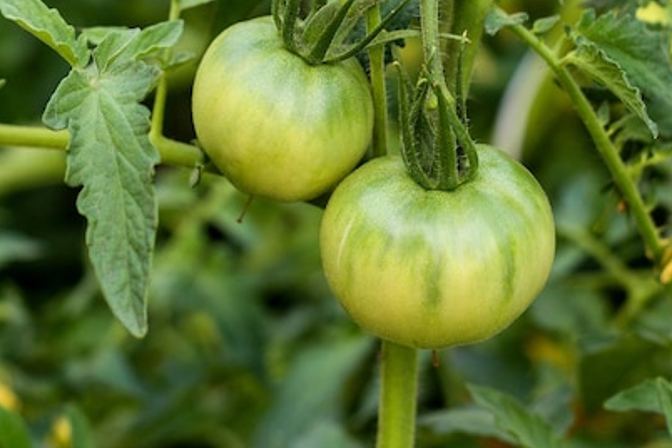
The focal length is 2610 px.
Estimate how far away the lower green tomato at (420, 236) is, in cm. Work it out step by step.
Edges: (319, 242), (556, 242)
Actual span ≈ 5.9 cm
Span in pixels = 556 − 319 = 237 px
Depth = focal length × actual span ÷ span in pixels = 2610 × 5.9 ÷ 237 = 65.0 cm
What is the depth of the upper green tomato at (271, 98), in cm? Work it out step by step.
Edges: (270, 17), (270, 199)
Actual span ≈ 4.7 cm
Span in pixels = 199 − 17 = 182 px
Depth = focal length × actual span ÷ span in pixels = 2610 × 4.7 ÷ 182 = 67.4 cm
